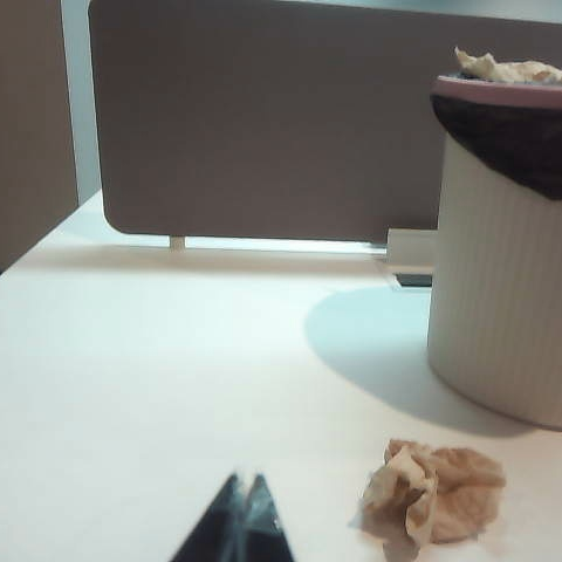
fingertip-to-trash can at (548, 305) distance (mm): 361
